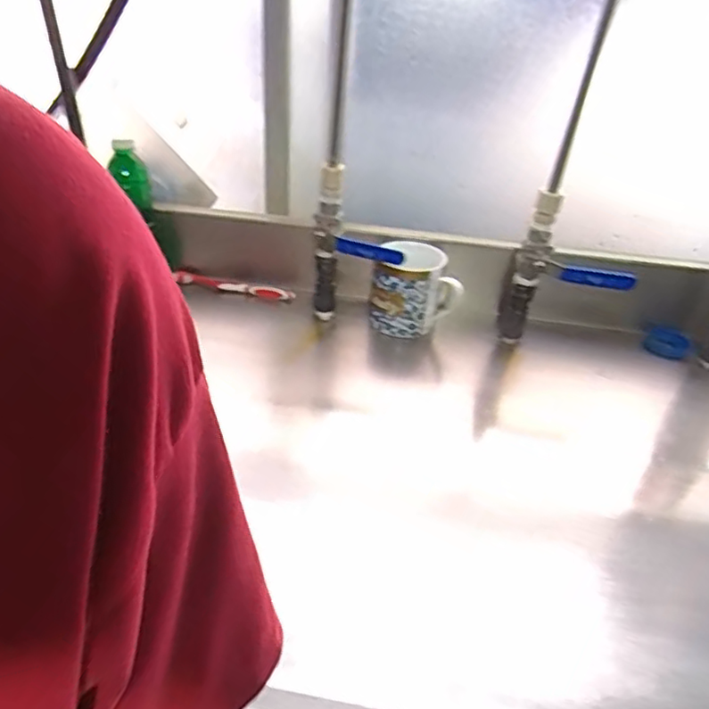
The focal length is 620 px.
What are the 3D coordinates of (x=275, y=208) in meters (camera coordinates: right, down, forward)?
(-0.120, -0.218, 0.938)

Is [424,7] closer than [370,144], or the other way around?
[424,7]

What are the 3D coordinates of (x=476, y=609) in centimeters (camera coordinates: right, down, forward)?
(11.5, 24.0, 57.5)

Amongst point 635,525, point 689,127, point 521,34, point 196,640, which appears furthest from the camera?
point 689,127

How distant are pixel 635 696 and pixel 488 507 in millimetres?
215

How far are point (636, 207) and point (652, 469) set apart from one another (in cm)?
82.1

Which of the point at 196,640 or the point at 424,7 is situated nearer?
the point at 196,640

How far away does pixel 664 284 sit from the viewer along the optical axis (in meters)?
0.814

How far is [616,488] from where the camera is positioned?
0.641 metres

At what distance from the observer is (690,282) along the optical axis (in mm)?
790

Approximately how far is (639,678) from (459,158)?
0.636 m

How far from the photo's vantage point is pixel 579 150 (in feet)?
4.241

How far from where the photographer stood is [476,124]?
820 millimetres

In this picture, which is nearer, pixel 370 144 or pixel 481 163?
pixel 481 163

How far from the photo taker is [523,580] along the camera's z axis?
22.47 inches

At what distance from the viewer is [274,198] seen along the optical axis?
932 millimetres

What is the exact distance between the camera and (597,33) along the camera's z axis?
0.727 metres

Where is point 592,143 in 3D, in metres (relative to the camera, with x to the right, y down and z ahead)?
(0.457, -0.405, 1.261)

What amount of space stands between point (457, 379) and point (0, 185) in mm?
662

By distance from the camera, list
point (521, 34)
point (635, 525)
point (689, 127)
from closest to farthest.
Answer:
point (635, 525), point (521, 34), point (689, 127)

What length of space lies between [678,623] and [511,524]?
0.518ft

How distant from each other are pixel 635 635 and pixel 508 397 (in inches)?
11.72

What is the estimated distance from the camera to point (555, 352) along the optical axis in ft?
2.694
